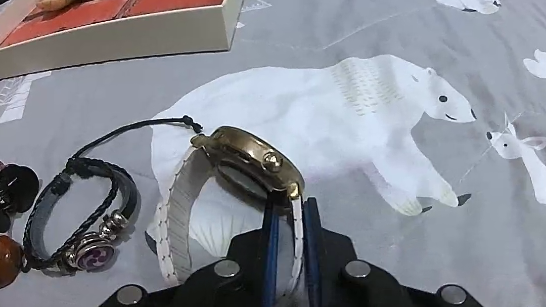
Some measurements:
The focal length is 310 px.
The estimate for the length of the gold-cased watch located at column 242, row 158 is 4 cm.
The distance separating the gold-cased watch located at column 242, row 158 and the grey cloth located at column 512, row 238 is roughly 13 cm.
